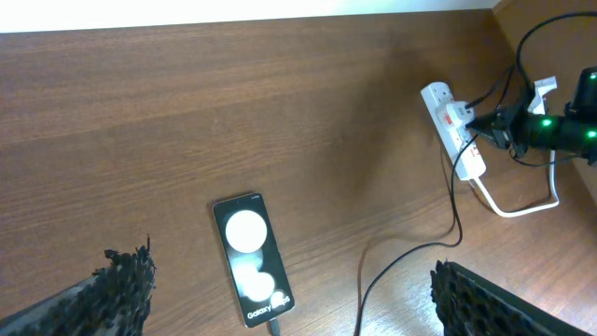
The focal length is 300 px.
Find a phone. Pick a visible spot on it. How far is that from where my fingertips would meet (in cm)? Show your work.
Where the fingertips would meet: pixel (296, 275), depth ~ 9.5 cm
Phone: pixel (266, 299), depth ~ 39.7 cm
Ahead = object depth - fingertip depth = 39.7 - 9.5 = 30.2 cm
Right of the fingertips ~ -4.2 cm
Down from the fingertips ~ 13.8 cm
Distance = sqrt(ahead**2 + right**2 + down**2) = sqrt(30.2**2 + (-4.2)**2 + 13.8**2) = 33.5 cm
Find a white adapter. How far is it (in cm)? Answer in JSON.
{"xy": [451, 116], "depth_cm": 56.8}
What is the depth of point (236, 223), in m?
0.410
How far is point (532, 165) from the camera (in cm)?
70.9
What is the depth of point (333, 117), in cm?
53.0
